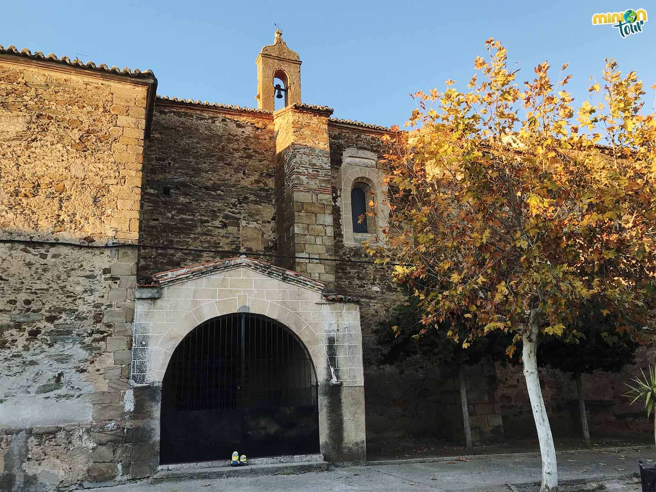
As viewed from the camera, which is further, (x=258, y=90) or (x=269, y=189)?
(x=258, y=90)

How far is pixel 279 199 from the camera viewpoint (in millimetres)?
13391

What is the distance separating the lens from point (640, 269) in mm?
8133

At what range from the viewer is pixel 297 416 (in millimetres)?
9039

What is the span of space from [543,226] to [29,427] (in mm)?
7804

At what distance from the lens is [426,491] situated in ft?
23.9

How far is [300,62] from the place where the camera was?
18375 mm

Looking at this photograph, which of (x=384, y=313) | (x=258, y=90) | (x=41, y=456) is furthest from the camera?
(x=258, y=90)

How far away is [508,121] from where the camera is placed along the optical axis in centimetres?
821

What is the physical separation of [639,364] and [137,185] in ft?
48.9

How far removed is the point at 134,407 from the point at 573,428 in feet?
39.8

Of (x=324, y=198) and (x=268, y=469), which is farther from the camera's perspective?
(x=324, y=198)

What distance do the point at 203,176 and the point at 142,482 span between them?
24.2 ft

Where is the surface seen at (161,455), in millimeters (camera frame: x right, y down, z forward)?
(-2550, 3210, 8219)

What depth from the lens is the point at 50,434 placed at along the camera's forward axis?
25.4 feet

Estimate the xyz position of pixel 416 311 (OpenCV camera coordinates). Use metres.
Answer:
(1.88, 1.40, 11.38)

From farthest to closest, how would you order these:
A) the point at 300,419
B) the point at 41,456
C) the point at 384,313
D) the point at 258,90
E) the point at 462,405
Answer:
the point at 258,90, the point at 384,313, the point at 462,405, the point at 300,419, the point at 41,456

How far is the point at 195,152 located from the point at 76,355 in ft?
21.0

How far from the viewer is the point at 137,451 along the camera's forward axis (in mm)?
7980

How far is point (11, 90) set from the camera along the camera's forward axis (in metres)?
9.11

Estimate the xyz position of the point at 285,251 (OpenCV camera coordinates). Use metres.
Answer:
(-1.00, 0.14, 12.70)

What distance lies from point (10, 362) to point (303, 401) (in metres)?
4.65
